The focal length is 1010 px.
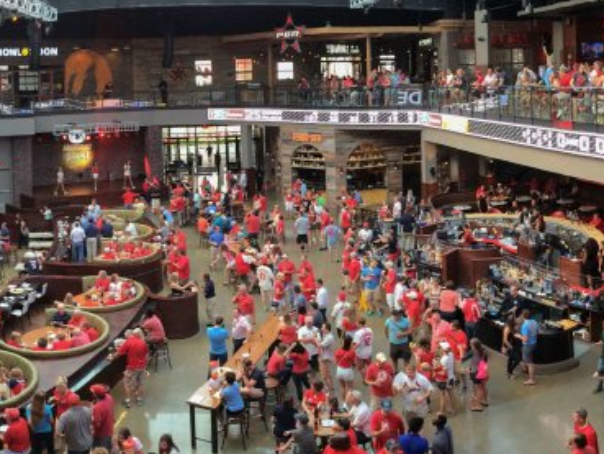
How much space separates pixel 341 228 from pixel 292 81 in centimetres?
1702

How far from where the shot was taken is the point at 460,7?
40.0 metres

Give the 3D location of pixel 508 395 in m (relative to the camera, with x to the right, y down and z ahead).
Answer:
(3.34, 2.73, 16.40)

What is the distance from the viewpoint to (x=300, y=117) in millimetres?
37248

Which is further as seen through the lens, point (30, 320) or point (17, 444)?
point (30, 320)

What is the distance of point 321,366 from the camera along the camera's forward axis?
16669mm

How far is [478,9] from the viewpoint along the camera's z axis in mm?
36550

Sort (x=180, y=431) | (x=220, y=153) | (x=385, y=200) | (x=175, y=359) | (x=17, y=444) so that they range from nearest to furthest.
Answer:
1. (x=17, y=444)
2. (x=180, y=431)
3. (x=175, y=359)
4. (x=385, y=200)
5. (x=220, y=153)

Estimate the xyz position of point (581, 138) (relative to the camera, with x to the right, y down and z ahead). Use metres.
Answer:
(5.51, -1.74, 20.15)

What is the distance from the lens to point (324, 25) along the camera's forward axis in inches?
1661

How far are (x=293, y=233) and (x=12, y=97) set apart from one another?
51.2 feet

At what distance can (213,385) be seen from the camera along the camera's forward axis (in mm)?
14712

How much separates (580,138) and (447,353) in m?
7.01

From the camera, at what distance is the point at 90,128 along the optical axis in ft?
129

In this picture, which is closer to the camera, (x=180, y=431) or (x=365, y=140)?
(x=180, y=431)

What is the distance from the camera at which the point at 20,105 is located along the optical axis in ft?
126

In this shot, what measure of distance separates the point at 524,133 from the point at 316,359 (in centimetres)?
879

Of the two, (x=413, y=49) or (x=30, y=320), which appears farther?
(x=413, y=49)

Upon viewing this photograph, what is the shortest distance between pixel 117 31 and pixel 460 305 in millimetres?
29023

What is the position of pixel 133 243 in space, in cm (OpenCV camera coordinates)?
(-421, 41, 2524)

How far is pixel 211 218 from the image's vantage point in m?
30.7

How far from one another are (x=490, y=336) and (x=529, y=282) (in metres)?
2.41

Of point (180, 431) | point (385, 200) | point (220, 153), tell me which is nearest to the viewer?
point (180, 431)
